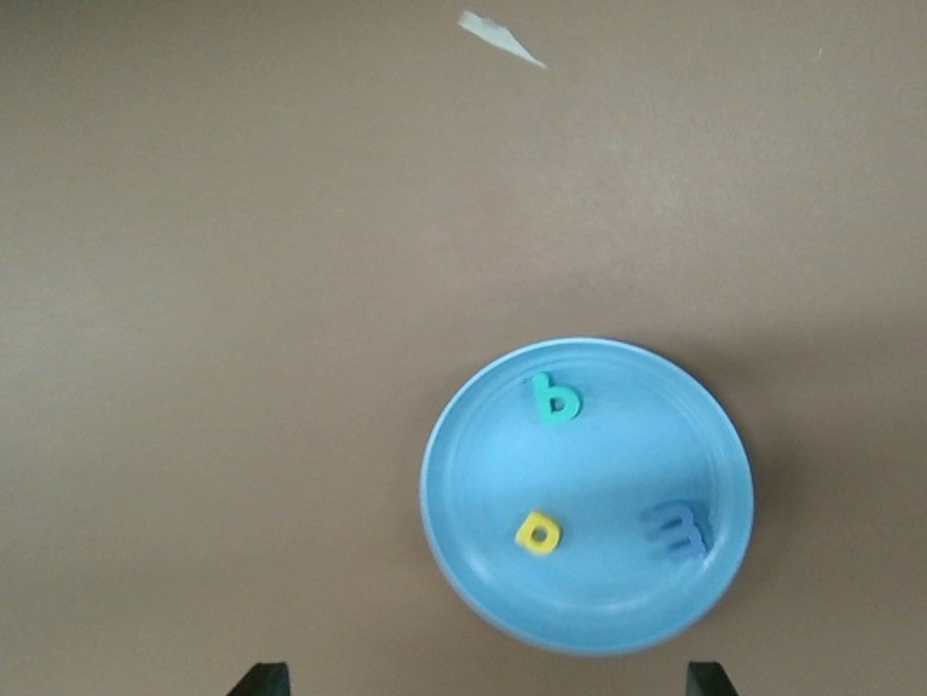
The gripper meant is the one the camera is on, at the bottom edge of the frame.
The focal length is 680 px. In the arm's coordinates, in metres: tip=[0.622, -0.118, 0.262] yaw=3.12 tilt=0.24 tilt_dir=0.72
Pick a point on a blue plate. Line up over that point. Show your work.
Blue plate: pixel (591, 434)
Spot straight below the gripper: (591, 423)
Error right in the picture ≈ 0.000 m
Error up in the picture ≈ -0.007 m
Picture right, in the arm's axes = (cos(yaw), sin(yaw)) = (cos(3.12), sin(3.12)) = (-1.000, 0.022)
Picture up, in the arm's axes = (-sin(yaw), cos(yaw)) = (-0.022, -1.000)
Move = error right × picture right + error up × picture up = 0.000 × (-1.000, 0.022) + (-0.007) × (-0.022, -1.000) = (0.000, 0.007) m
Target = tip + move = (0.622, -0.118) + (0.000, 0.007) = (0.622, -0.111) m
Length of the move = √(0.000² + 0.007²) = 0.007 m
Lined up before the move (within 0.02 m)? 0.007 < 0.02, so yes
